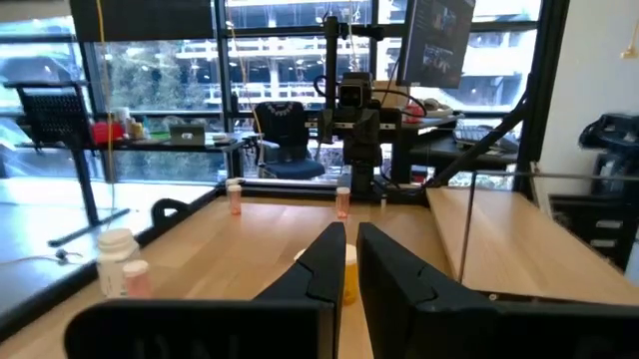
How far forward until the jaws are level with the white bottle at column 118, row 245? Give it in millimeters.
255 mm.
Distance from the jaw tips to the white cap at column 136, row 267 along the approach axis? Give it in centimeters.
22.3 cm.
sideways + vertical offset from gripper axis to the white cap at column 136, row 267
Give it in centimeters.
Left: 23.0 cm and down: 16.7 cm.
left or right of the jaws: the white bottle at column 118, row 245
Left.
